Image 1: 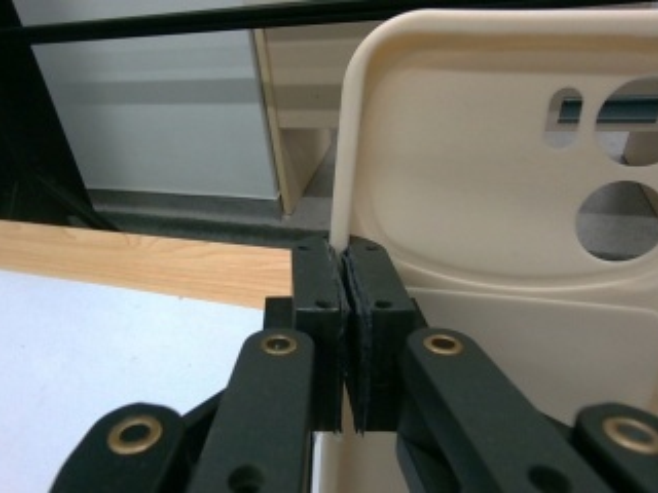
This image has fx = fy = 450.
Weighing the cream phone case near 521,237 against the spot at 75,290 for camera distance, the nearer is the cream phone case near 521,237.
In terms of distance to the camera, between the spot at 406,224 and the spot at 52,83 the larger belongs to the spot at 52,83.
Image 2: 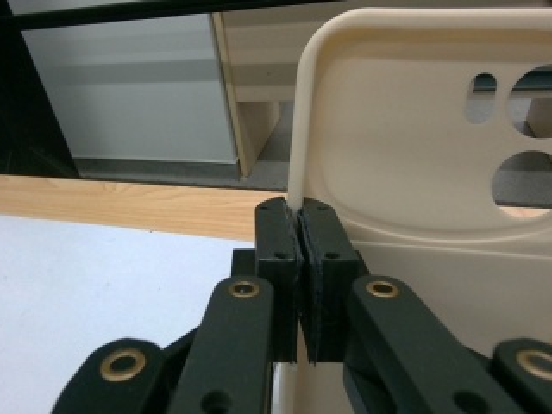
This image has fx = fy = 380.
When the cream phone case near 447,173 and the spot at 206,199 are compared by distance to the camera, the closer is the cream phone case near 447,173.
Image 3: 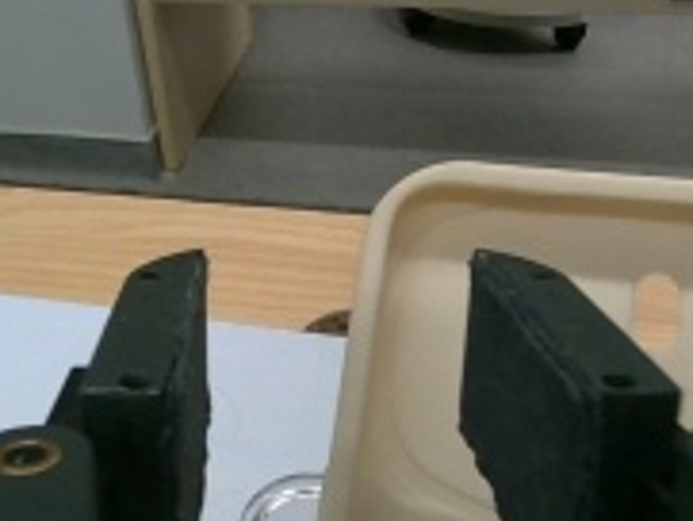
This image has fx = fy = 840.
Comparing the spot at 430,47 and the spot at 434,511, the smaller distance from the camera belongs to the spot at 434,511.
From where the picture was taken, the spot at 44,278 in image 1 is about 36.6 cm away.
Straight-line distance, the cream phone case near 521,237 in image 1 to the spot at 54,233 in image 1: 48.6 cm.
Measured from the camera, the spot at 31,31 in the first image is 104.8 cm away.
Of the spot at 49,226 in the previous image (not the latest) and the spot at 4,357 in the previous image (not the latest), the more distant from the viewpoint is the spot at 49,226 in the previous image (not the latest).
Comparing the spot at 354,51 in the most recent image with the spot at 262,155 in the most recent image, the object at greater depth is the spot at 354,51 in the most recent image.
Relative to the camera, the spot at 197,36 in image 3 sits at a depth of 155.4 cm.
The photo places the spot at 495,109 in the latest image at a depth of 168.1 cm.
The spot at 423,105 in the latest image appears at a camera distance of 170.4 cm.
